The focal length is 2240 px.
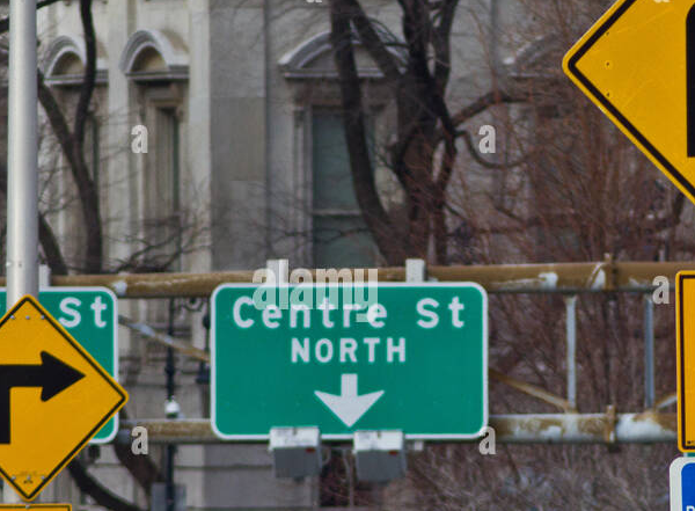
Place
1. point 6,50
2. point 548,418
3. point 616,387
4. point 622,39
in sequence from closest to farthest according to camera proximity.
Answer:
point 622,39 < point 548,418 < point 616,387 < point 6,50

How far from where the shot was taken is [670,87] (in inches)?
214

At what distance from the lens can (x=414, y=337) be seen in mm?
17185

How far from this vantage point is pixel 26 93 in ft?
44.8

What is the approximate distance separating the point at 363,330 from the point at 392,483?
13.2 meters

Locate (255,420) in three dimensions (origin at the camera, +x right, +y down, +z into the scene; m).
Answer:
(-0.71, 1.27, 17.30)

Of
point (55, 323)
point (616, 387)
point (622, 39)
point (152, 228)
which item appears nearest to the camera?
point (622, 39)

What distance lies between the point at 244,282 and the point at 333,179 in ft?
73.4

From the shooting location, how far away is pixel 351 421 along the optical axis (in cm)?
1729

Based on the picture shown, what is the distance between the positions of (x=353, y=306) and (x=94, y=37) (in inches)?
738

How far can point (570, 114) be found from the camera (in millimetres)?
29158

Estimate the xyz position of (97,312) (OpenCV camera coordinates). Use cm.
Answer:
(-194, 44, 1736)

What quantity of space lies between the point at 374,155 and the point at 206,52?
385cm

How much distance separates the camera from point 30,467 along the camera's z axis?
11707 mm

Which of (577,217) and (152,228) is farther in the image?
(152,228)

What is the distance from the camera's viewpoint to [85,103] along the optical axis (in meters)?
35.2

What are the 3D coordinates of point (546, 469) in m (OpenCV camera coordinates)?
(2.18, 2.35, 24.48)

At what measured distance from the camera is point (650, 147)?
215 inches

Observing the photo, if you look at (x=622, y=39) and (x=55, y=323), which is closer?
(x=622, y=39)

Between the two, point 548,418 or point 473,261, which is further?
point 473,261

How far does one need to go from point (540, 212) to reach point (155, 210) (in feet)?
41.2

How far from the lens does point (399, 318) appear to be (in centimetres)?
1717

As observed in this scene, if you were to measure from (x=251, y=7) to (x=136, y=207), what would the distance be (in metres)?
4.12
